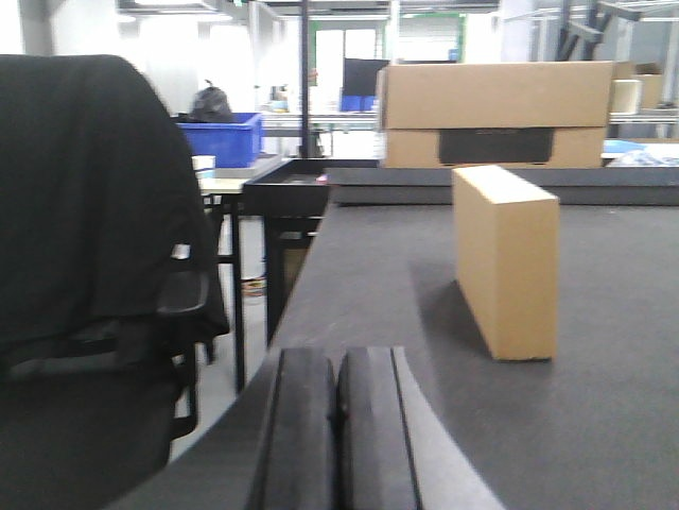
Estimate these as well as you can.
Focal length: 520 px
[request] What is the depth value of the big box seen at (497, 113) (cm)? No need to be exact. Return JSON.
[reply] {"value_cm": 114}
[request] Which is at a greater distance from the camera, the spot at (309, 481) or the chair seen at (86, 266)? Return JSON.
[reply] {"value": "chair seen at (86, 266)"}
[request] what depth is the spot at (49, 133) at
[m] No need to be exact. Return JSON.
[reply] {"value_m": 1.07}
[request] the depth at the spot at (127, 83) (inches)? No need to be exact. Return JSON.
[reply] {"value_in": 43}
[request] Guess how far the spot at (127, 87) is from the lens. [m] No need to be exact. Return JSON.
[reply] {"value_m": 1.10}
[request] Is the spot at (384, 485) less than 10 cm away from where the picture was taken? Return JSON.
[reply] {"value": true}
